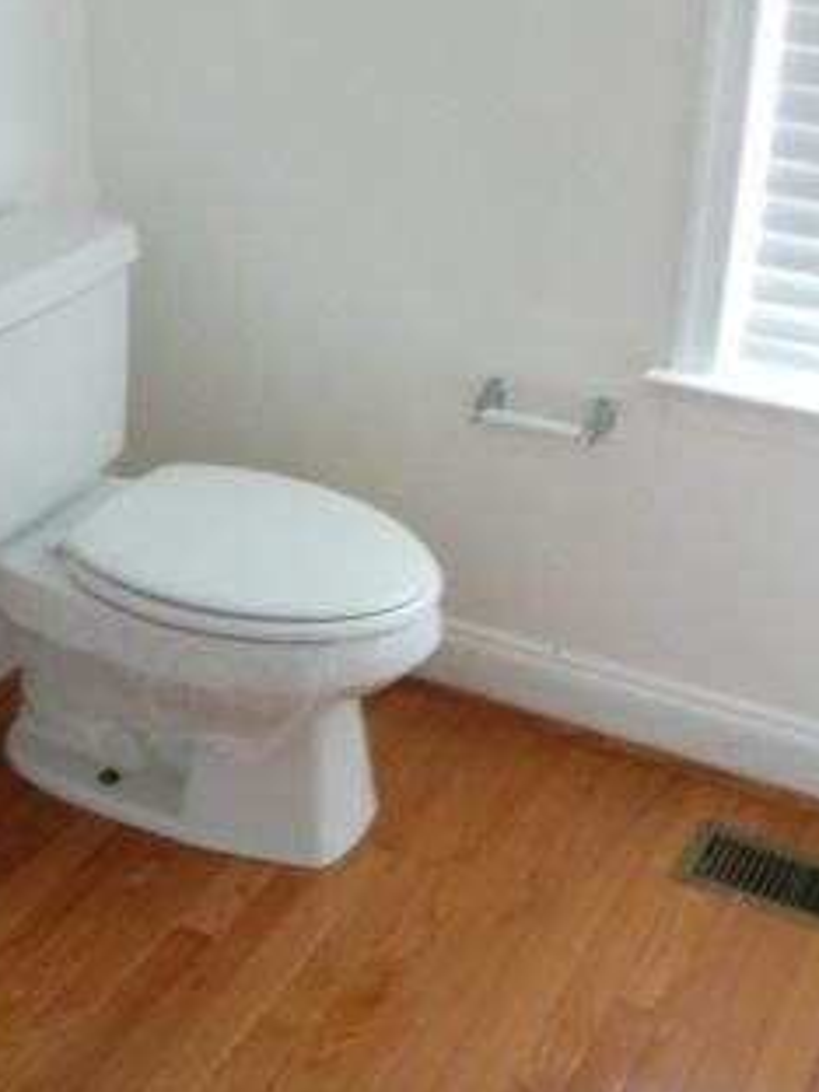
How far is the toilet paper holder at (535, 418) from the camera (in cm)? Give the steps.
Endpoints: (472, 398), (617, 425)
True size ≈ 19.8 cm
Apparent size = sqrt((617 - 472)^2 + (425 - 398)^2) = 147 px
Focal length ≈ 1620 px
Distance = focal length * true size / apparent size = 1620 * 19.8 / 147 = 218.2 cm
